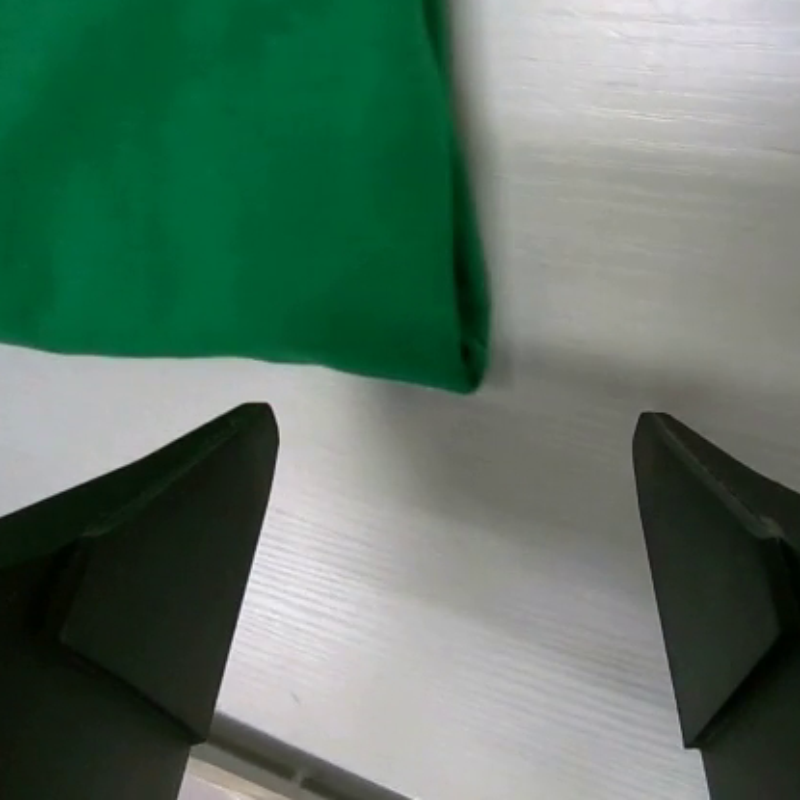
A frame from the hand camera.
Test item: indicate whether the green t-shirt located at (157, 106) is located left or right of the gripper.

left

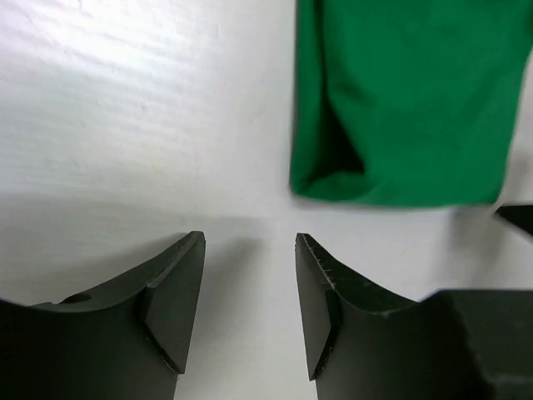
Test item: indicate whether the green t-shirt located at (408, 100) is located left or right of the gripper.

right

